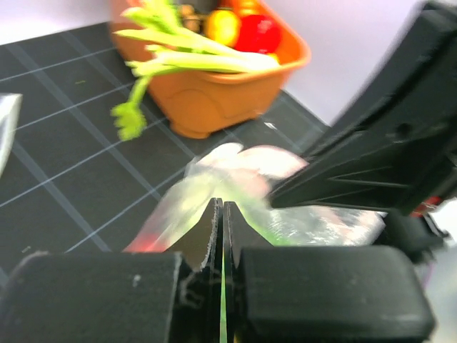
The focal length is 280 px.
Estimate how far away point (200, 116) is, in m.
0.474
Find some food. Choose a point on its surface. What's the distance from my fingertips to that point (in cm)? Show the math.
Where the fingertips would meet: pixel (222, 207), depth ≈ 14.9 cm
Food: pixel (223, 25), depth ≈ 52.5 cm
Forward = object depth - fingertip depth = 52.5 - 14.9 = 37.6 cm
Right of the fingertips ≈ -0.8 cm
Down from the fingertips ≈ -29.6 cm
Distance = sqrt(forward^2 + right^2 + down^2) = sqrt(37.6^2 + (-0.8)^2 + (-29.6)^2) = 47.9 cm
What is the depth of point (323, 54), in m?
0.650
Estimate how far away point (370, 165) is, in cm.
15.3
